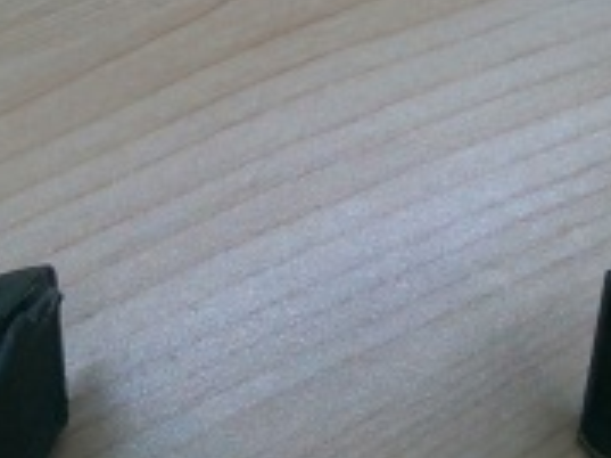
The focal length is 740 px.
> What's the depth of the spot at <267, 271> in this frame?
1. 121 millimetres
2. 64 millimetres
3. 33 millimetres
1
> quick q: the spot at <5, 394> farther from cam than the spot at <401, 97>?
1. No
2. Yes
1
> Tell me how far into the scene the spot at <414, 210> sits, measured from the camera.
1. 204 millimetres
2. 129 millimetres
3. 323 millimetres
2
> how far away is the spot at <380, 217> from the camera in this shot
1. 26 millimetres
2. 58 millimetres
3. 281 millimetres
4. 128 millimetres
4
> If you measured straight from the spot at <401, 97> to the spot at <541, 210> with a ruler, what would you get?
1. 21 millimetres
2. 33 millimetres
2
